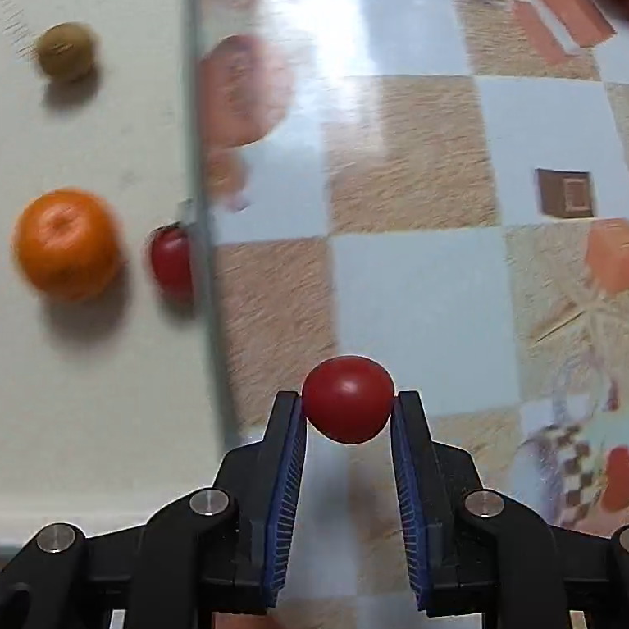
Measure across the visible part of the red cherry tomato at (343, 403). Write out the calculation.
Real size: about 2.2 cm
Opposite edges: (327, 438), (367, 357)
Size in pixels = sqrt((367 - 327)^2 + (438 - 357)^2) = 90 px
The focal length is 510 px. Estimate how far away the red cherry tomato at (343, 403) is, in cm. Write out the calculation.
Depth = focal length * real size / size in pixels = 510 * 2.2 / 90 = 12.5 cm
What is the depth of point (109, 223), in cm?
15.7
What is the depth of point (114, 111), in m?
0.186
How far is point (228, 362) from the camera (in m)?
0.175
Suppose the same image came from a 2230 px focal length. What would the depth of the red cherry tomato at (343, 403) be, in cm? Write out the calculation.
Depth = focal length * real size / size in pixels = 2230 * 2.2 / 90 = 54.5 cm
